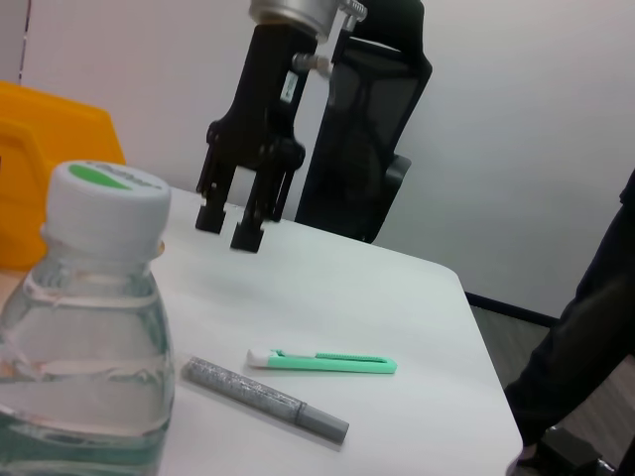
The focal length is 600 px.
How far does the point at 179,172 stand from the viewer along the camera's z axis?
855mm

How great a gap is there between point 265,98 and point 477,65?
2.236 meters

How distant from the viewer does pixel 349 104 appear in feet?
7.369

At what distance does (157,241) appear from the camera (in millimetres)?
168

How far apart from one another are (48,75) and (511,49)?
6.960 feet

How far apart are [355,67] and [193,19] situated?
5.013ft

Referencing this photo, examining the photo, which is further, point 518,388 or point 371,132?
point 371,132

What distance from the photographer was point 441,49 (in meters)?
2.498

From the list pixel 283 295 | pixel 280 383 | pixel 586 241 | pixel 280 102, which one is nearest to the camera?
pixel 280 383

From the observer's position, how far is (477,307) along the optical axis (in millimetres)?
2971

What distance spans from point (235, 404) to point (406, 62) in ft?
6.654

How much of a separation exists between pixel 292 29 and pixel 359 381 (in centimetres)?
28.2

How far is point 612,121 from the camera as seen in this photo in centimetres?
257.3

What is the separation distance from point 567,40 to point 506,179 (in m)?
0.609

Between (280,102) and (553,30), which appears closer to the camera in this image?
(280,102)

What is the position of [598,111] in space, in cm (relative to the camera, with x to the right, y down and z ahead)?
(120.8, -54.1, 256.1)

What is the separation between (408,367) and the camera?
1.646ft

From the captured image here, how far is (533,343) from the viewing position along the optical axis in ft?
9.056

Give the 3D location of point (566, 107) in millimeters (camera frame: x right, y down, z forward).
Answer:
(1071, -557, 2560)

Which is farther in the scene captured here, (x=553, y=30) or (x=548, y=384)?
(x=553, y=30)

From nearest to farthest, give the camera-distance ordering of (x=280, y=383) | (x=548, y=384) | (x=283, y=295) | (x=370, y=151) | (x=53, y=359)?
(x=53, y=359) → (x=280, y=383) → (x=283, y=295) → (x=548, y=384) → (x=370, y=151)

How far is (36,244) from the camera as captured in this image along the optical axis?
1.530 ft

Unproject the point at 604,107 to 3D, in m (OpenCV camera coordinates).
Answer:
(1.230, -0.556, 2.554)
